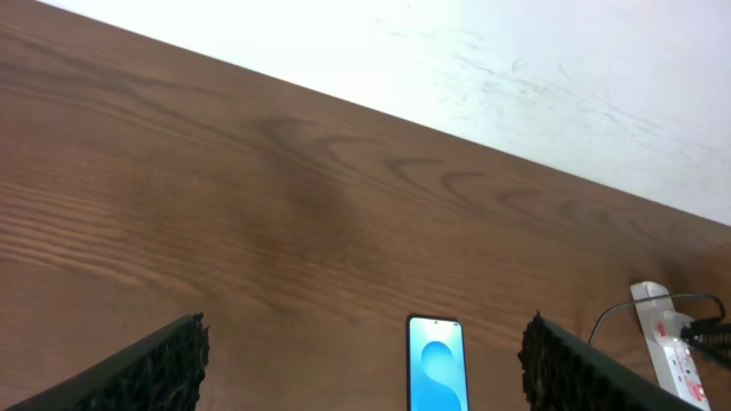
* **range the white wall at <514, 57> to the point at <363, 293>:** 38.6 cm.
* **range the point at <81, 75> to the point at <655, 135>:** 86.3 cm.
* **range the point at <149, 291> to the point at <586, 65>:** 62.1 cm.
* **range the point at <685, 386> to the point at <328, 371>:** 52.1 cm.
* **which nearer the white wall at <514, 57> or the point at <149, 291>:** The point at <149, 291>.
* **the point at <655, 135> to the point at <328, 371> depth separation:** 21.2 cm.
* **the point at <363, 293> observed depth:** 46.1 cm.
* **the point at <586, 65> z distance from camera:** 51.8 cm.
